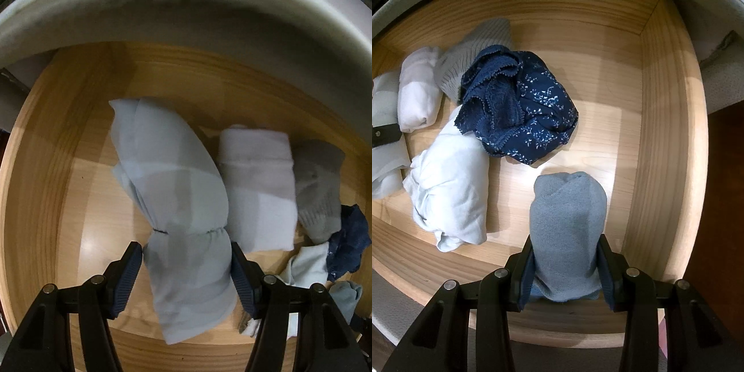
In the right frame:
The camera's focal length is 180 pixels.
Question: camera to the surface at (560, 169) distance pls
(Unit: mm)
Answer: Its depth is about 136 mm.

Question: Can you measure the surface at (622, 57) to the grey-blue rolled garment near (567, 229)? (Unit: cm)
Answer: Roughly 15.7 cm.

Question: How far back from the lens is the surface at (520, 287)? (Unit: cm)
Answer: I'd say 6.8 cm.

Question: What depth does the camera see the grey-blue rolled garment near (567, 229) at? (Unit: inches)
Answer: The camera is 3.6 in from the grey-blue rolled garment near (567, 229).

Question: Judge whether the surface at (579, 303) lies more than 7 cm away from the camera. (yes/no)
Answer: Yes.

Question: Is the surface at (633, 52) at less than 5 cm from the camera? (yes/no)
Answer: No.

